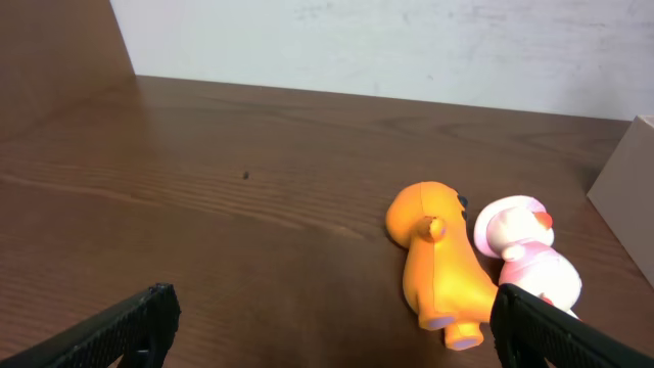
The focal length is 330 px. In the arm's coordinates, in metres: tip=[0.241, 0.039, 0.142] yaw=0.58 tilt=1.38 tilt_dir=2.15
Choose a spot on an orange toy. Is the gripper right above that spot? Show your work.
Orange toy: pixel (451, 290)
Spot straight below the gripper: below the image
Error right in the image ~ 0.085 m
Error up in the image ~ 0.079 m
Image right, in the arm's axes = (cos(yaw), sin(yaw)) = (cos(0.58), sin(0.58)) = (0.836, 0.548)
Image up, in the arm's axes = (-sin(yaw), cos(yaw)) = (-0.548, 0.836)
Move = error right * image right + error up * image up = 0.085 * (0.836, 0.548) + 0.079 * (-0.548, 0.836) = (0.028, 0.113) m
Goal = tip + move = (0.241, 0.039) + (0.028, 0.113) = (0.269, 0.152) m
Distance to move = sqrt(0.028**2 + 0.113**2) = 0.116 m
Lined up (within 0.02 m)? 0.116 >= 0.02, so no
